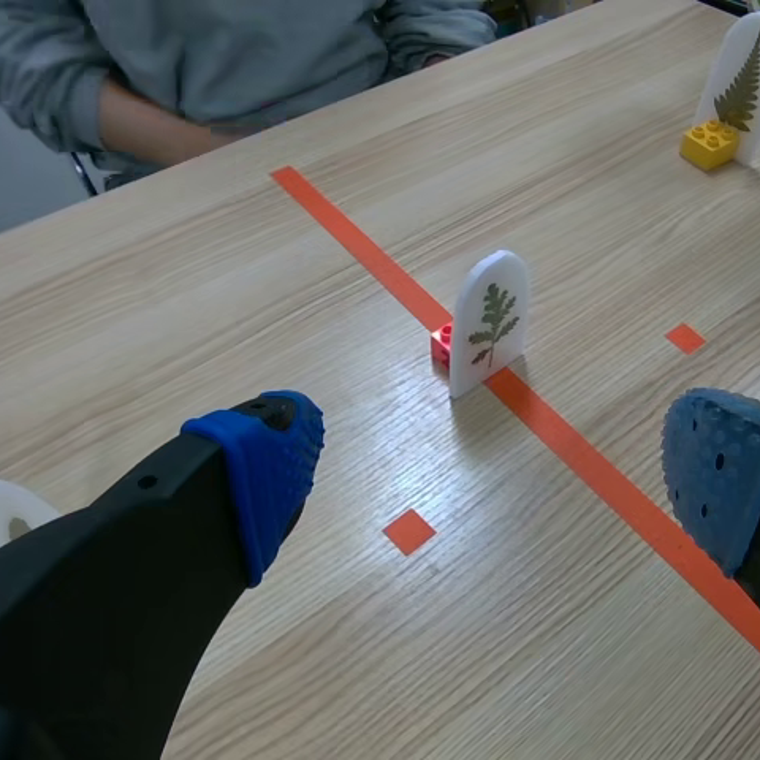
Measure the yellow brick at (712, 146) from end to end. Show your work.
Actual span ≈ 4.4 cm
Edges: (685, 132), (733, 157)
Apparent span = √((733 - 685)² + (157 - 132)²) = 54 px
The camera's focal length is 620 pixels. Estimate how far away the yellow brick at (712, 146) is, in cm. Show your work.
Depth = focal length · actual span / apparent span = 620 · 4.4 / 54 = 50.5 cm
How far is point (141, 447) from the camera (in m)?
0.357
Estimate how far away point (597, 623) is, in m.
0.293
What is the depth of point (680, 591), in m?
0.302
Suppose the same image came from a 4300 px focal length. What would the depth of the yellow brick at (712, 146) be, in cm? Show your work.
Depth = focal length · actual span / apparent span = 4300 · 4.4 / 54 = 350.4 cm
